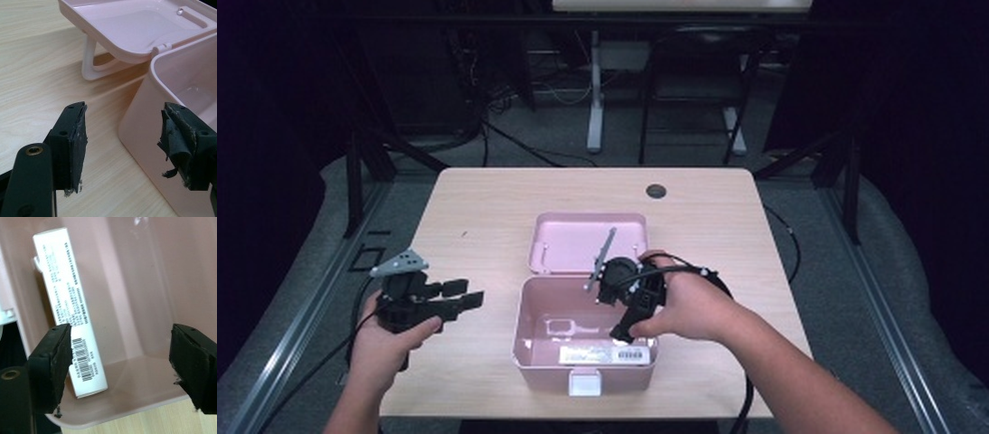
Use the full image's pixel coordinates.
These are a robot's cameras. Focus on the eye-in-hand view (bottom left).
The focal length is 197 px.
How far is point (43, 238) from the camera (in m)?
0.160
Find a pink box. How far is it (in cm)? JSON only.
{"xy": [138, 366], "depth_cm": 22.3}
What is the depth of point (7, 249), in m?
0.140
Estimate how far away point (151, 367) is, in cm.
20.7
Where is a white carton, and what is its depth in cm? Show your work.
Location: (68, 302)
Opposite edges: (48, 230), (91, 394)
Size in pixels = √((91 − 48)² + (394 − 230)²) = 170 px
True size ≈ 14.1 cm
Depth = focal length × true size ÷ size in pixels = 197 × 14.1 ÷ 170 = 16.3 cm
